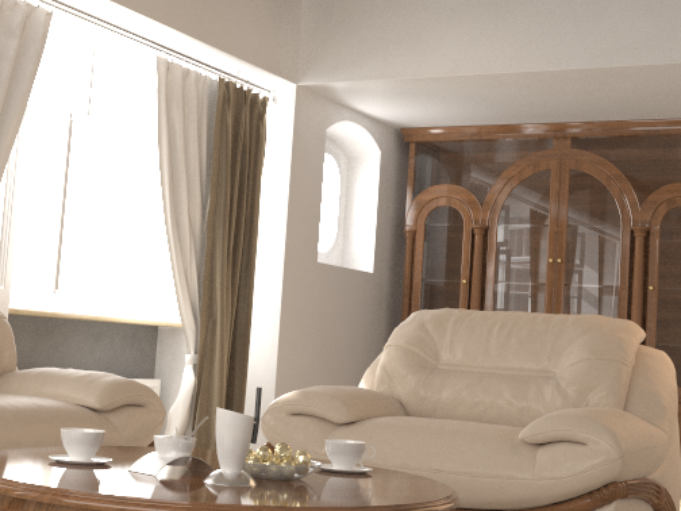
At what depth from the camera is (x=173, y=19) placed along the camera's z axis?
620cm

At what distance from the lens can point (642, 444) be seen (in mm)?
3895

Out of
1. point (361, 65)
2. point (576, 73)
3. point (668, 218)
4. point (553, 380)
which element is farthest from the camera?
point (668, 218)

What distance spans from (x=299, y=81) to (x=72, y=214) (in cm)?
159

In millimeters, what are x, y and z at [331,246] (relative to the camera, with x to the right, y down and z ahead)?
(-62, -61, 8250)

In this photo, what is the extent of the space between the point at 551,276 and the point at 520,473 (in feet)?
14.0

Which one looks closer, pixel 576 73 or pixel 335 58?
pixel 576 73

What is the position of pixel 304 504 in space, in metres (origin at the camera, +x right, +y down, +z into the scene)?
(-0.07, 0.49, 2.35)

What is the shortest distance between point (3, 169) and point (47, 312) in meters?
1.21

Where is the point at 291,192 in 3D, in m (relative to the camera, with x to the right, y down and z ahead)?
(-0.30, -0.38, 7.30)

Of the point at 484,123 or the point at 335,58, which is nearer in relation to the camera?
the point at 335,58

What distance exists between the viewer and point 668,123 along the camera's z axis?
25.1 ft

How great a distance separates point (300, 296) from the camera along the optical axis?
24.4 feet

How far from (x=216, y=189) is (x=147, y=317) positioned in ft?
4.25

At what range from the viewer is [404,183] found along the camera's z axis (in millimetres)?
8745

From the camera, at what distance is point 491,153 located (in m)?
8.25

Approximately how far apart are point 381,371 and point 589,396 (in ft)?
2.72

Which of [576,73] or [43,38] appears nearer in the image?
[43,38]

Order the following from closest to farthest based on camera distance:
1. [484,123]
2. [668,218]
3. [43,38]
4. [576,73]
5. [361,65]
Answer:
1. [43,38]
2. [576,73]
3. [361,65]
4. [668,218]
5. [484,123]

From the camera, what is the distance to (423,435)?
4.00m

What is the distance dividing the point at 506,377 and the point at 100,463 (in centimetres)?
203

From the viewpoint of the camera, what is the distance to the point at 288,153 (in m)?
7.31

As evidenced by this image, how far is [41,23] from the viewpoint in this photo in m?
5.56
